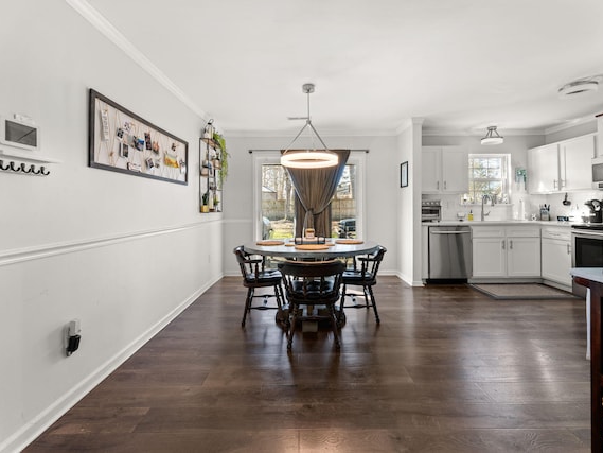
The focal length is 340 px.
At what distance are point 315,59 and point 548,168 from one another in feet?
14.3

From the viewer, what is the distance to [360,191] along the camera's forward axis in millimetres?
5811

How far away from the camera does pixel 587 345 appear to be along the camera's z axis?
9.14 ft

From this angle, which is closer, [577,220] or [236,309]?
[236,309]

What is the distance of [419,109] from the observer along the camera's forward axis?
4.54m

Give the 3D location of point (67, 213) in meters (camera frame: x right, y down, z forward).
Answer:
(-1.38, -0.07, 1.99)

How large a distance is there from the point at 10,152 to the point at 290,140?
4.51m

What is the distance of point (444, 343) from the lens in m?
2.91

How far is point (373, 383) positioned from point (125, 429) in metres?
1.48

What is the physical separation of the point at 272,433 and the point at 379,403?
67cm

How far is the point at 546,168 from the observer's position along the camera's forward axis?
17.2ft

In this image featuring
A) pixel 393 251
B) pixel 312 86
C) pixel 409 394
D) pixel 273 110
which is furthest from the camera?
pixel 393 251

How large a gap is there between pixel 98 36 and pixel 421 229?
4.48 m

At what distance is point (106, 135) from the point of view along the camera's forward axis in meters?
2.38

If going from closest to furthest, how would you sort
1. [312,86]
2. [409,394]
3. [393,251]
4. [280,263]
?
[409,394] → [280,263] → [312,86] → [393,251]

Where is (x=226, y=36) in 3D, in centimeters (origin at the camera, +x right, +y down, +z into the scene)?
(-58, -146, 260)

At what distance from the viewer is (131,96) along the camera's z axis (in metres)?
2.79

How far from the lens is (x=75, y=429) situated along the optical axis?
180 centimetres

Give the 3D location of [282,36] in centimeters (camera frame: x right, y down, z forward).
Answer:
(-15, -146, 260)

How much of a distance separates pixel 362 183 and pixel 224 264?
2.79 meters

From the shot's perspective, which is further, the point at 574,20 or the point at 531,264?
the point at 531,264

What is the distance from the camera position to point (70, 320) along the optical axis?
6.61 ft

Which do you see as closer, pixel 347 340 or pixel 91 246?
pixel 91 246
